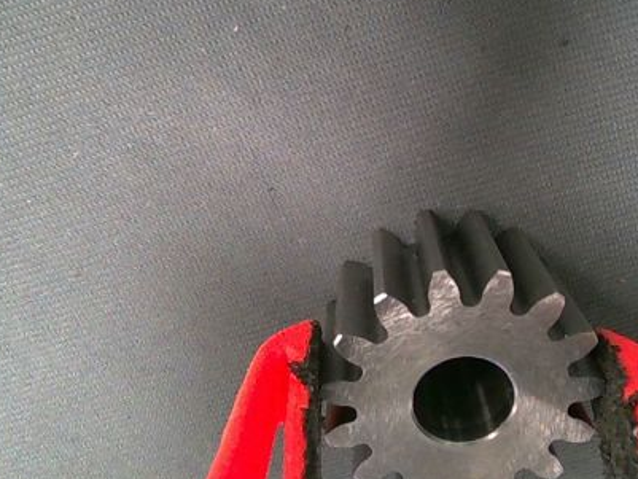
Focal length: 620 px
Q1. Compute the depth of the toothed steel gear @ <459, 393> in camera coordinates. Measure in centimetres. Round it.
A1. Looks like 9 centimetres.

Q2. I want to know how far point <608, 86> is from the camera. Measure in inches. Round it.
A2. That's 4 inches.

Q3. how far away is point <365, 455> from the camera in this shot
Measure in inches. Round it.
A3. About 4 inches from the camera.

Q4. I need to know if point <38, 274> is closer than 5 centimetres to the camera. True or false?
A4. False.

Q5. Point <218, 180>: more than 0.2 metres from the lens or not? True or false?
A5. False.

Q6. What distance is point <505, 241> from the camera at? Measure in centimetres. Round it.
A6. Roughly 10 centimetres.

